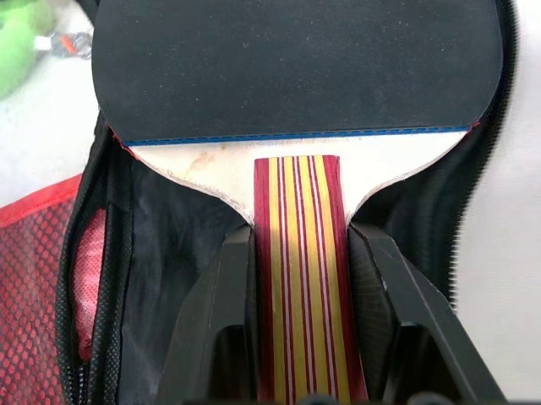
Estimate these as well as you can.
So how far is point [112, 345] from the table tennis paddle seen at [296, 72]?
A) 13 cm
B) 42 cm
C) 23 cm
D) 75 cm
A)

Measured from the camera, is point [116, 297] farther than point [386, 16]?
A) No
B) Yes
B)

What is the distance between point [490, 46] and point [116, 297], measured point to point?
A) 11 cm
B) 17 cm
B)

What's the distance to the table tennis paddle seen at [296, 72] from the camera position?
A) 17 cm
B) 11 cm
B)

